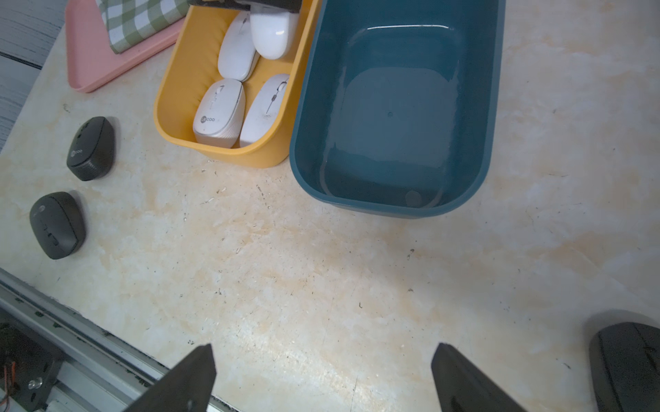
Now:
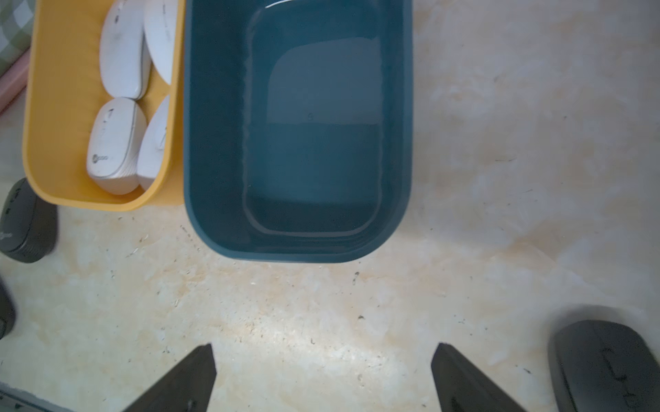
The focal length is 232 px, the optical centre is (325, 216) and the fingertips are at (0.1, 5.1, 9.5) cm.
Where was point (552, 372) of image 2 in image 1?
[593, 370]
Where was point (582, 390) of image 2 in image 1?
[624, 385]
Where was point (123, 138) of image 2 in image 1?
[229, 107]
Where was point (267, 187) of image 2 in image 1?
[343, 163]
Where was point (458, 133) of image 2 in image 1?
[518, 147]
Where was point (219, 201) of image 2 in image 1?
[308, 160]
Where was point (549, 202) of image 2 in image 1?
[597, 216]
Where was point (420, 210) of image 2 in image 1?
[478, 205]
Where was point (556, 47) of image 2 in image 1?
[609, 95]
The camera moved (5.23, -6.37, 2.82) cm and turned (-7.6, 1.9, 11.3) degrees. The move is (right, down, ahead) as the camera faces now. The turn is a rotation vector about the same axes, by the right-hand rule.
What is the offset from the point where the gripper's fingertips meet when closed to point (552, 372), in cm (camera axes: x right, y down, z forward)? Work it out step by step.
Same point in image 1: (593, 370)
Lens distortion: small
Without the rotation = (593, 370) rotated by (7.6, -1.9, -11.3) degrees = (580, 277)
Parallax in y = 277 - 372 = -95 px
Pixels from centre = 277 - 216 = 61 px
Depth = (focal length * move down - pixels from centre * move ahead) / parallax = (232 * (-6.37) - 61 * 2.82) / (-95) = (-1477.84 - 172.02) / (-95) = -1649.86 / (-95) = 17.4 cm
Right of the camera ≈ 17.1 cm
Down from the camera ≈ 10.9 cm
From the fingertips = (right, down, depth) - fingertips = (17.1, 10.9, 17.4) - (0.1, 5.1, 9.5) = (17.0, 5.8, 7.9) cm
Would closing now pinch that exact spot? no
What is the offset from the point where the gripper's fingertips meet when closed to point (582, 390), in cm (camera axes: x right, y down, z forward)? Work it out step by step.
Same point in image 1: (624, 385)
Lens distortion: small
Without the rotation = (624, 385) rotated by (7.6, -1.9, -11.3) degrees = (608, 284)
Parallax in y = 284 - 390 = -106 px
Pixels from centre = 284 - 216 = 68 px
Depth = (focal length * move down - pixels from centre * move ahead) / parallax = (232 * (-6.37) - 68 * 2.82) / (-106) = (-1477.84 - 191.76) / (-106) = -1669.6 / (-106) = 15.8 cm
Right of the camera ≈ 17.6 cm
Down from the camera ≈ 11.1 cm
From the fingertips = (right, down, depth) - fingertips = (17.6, 11.1, 15.8) - (0.1, 5.1, 9.5) = (17.5, 6.0, 6.3) cm
Would closing now pinch that exact spot? no
